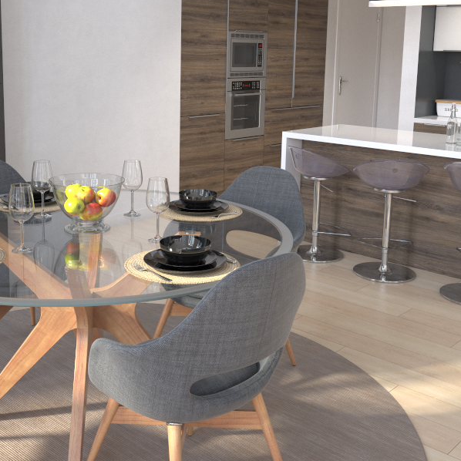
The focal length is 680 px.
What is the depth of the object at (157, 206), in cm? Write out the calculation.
Opposite edges: (157, 176), (157, 243)
Physical size ~ 23.1 cm
Size in pixels = 243 - 176 = 67 px
Depth = focal length * physical size / size in pixels = 680 * 23.1 / 67 = 234.4 cm
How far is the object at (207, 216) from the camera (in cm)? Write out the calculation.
Opposite edges: (161, 213), (242, 213)
Physical size ~ 33.8 cm
Size in pixels = 242 - 161 = 81 px
Depth = focal length * physical size / size in pixels = 680 * 33.8 / 81 = 283.8 cm
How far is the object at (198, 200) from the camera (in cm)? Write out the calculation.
Opposite edges: (169, 205), (228, 205)
Physical size ~ 24.3 cm
Size in pixels = 228 - 169 = 59 px
Depth = focal length * physical size / size in pixels = 680 * 24.3 / 59 = 280.1 cm
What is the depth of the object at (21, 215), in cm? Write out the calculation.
Opposite edges: (21, 182), (21, 254)
Physical size ~ 23.1 cm
Size in pixels = 254 - 182 = 72 px
Depth = focal length * physical size / size in pixels = 680 * 23.1 / 72 = 218.2 cm
